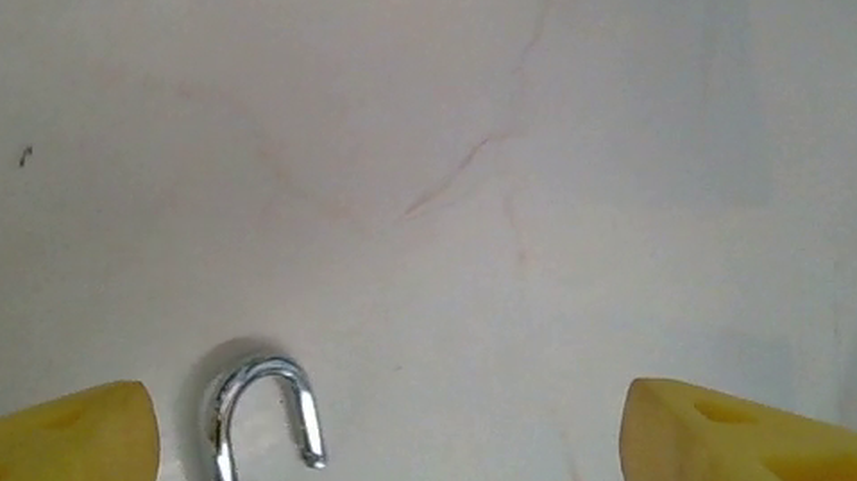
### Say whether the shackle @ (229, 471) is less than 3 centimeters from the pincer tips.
no

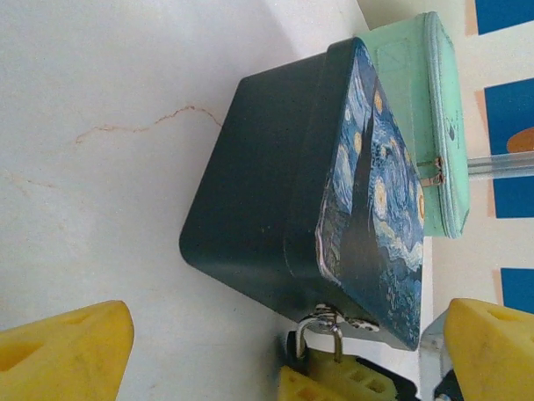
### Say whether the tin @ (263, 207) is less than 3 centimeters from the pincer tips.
no

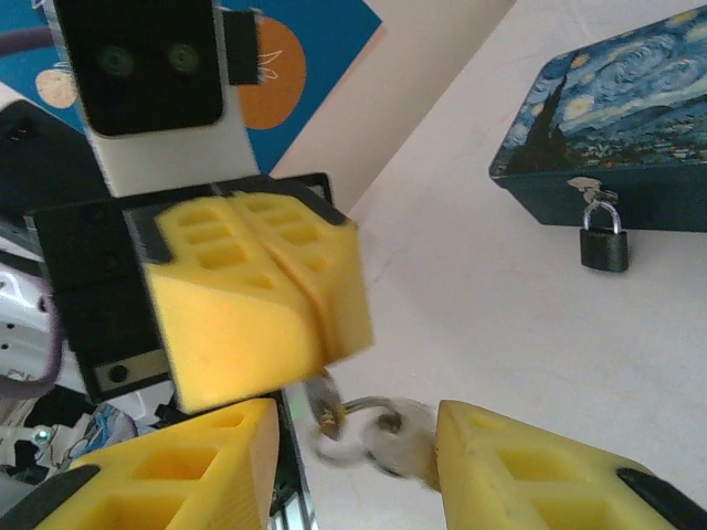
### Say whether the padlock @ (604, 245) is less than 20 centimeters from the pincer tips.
no

